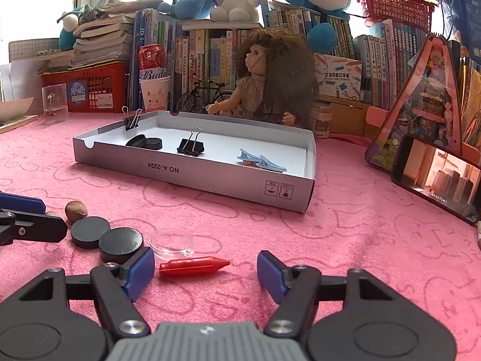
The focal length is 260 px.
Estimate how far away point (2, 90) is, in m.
0.599
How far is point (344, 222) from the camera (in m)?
0.223
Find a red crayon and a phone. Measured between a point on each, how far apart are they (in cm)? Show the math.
Red crayon: at (206, 265), depth ~ 16.2 cm
Phone: at (426, 168), depth ~ 27.5 cm
Gap in the image plane ~ 33.2 cm
Depth gap = 27.5 - 16.2 = 11.3 cm
Total distance = sqrt(gap in the image plane**2 + depth gap**2) = sqrt(33.2**2 + 11.3**2) = 35.1 cm
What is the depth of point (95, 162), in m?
0.310
